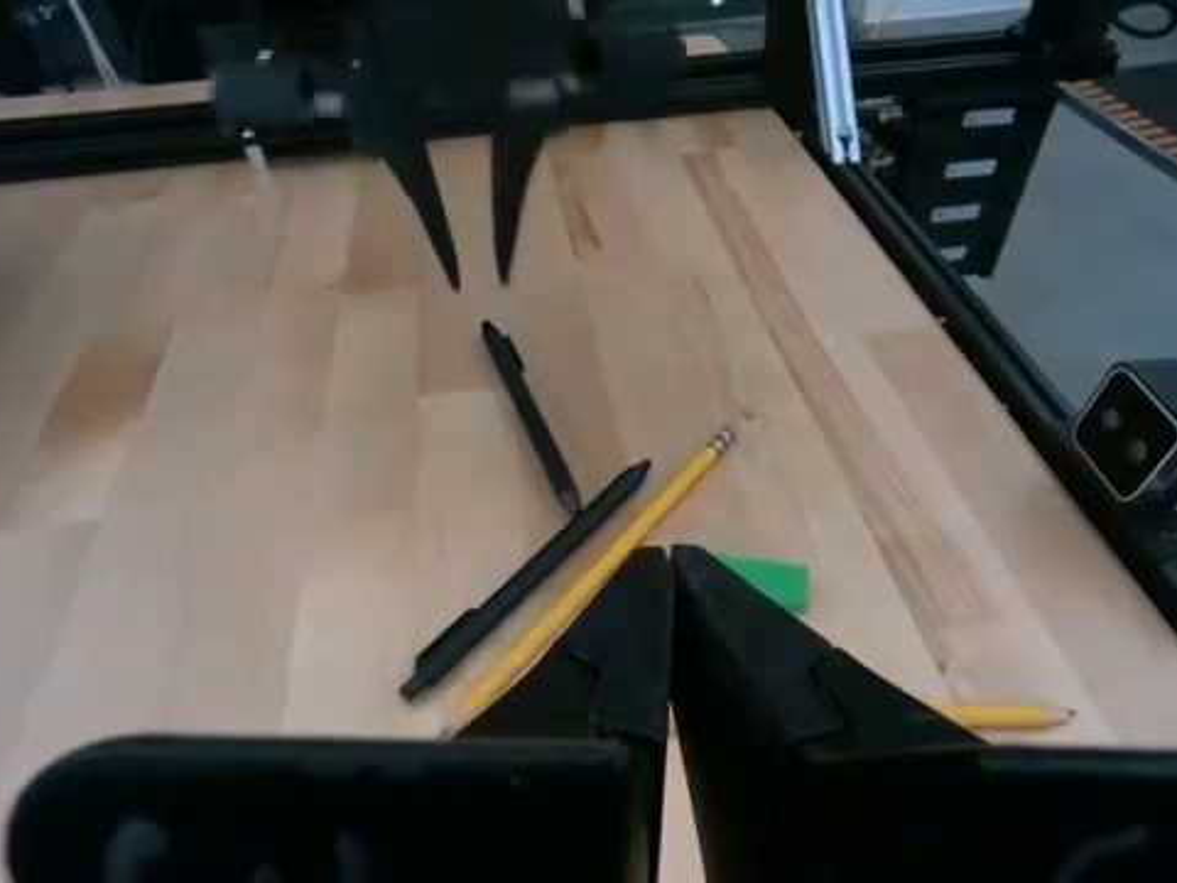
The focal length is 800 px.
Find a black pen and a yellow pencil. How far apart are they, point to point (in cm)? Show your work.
Black pen: at (481, 616), depth: about 30.2 cm
Yellow pencil: at (695, 469), depth: about 35.5 cm
Gap across the image: about 10.3 cm
Depth gap = 35.5 - 30.2 = 5.3 cm
Total distance = sqrt(gap across the image^2 + depth gap^2) = sqrt(10.3^2 + 5.3^2) = 11.6 cm
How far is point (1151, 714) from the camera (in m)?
0.272
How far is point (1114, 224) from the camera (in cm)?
211.5
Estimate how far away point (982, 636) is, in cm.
29.6
